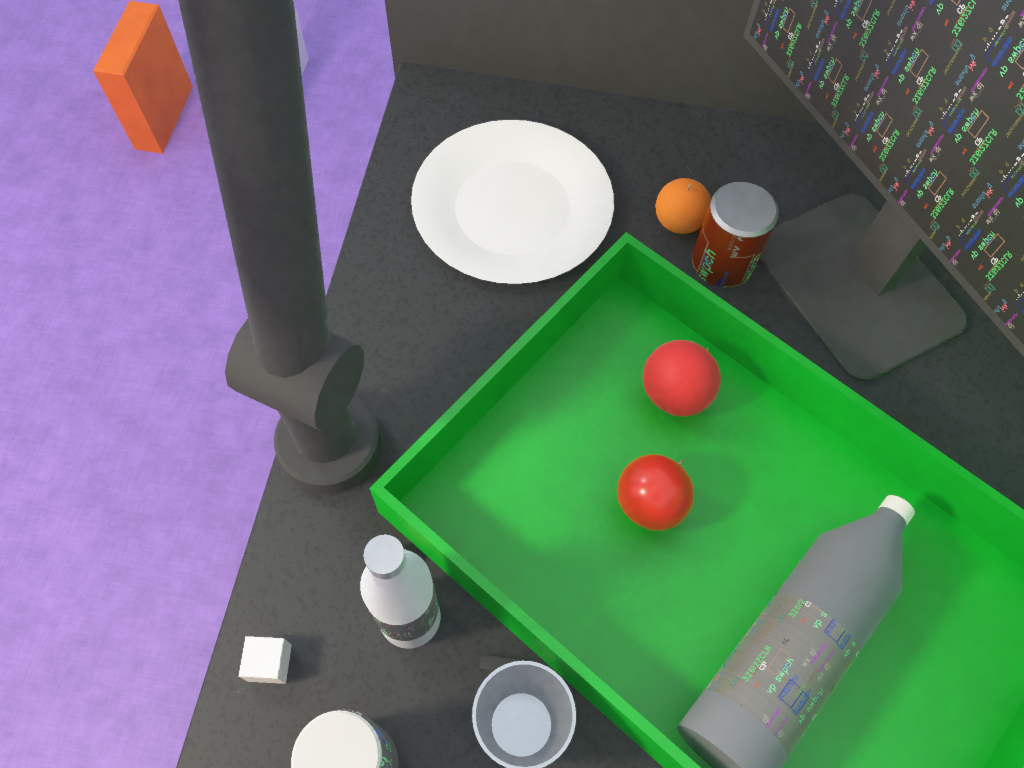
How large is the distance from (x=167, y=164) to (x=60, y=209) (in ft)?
0.792

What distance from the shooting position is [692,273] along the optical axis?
1061mm

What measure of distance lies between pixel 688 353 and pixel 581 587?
26.1 centimetres

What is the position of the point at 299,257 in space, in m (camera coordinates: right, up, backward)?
(-0.153, 0.091, -0.643)

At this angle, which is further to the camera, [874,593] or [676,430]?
[676,430]

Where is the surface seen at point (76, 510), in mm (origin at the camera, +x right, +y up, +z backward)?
(-791, -230, -1626)

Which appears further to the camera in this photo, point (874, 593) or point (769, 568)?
point (769, 568)

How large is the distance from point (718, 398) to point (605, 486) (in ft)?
0.543

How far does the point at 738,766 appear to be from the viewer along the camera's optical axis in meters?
0.745

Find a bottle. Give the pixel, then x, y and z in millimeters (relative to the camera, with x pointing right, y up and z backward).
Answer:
[801,644], at (254, -229, -785)

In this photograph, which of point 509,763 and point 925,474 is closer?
point 509,763

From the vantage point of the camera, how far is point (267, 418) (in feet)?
5.616

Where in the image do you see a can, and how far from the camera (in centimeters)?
(734,234), 95.8 centimeters

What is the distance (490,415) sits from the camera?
3.191 feet

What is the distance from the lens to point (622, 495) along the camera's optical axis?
2.894ft

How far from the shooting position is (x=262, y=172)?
570 mm

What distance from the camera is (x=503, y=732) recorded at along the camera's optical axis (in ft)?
2.725

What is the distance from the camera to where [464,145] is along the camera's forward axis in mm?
1119

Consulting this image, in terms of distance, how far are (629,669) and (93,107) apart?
1833 millimetres
